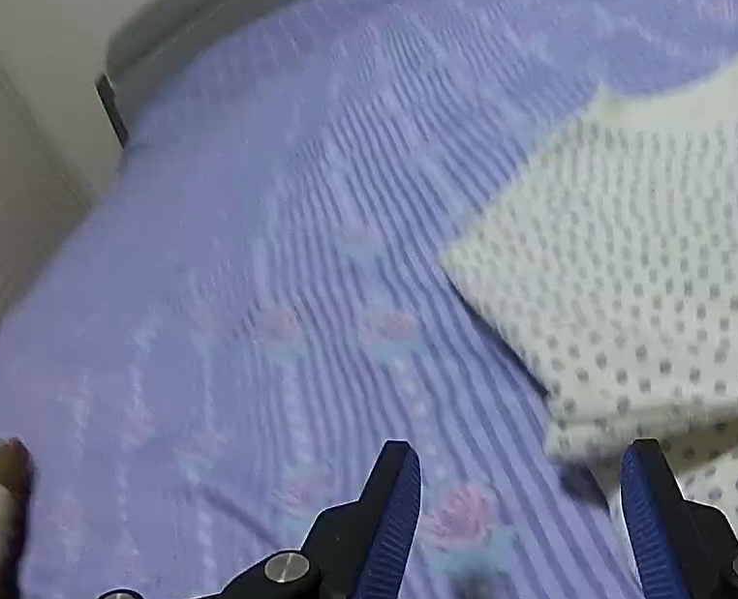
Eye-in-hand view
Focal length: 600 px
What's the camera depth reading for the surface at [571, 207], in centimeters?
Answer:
21.0 cm
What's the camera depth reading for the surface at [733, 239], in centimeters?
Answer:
15.6 cm
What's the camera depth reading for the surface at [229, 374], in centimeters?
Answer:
26.7 cm
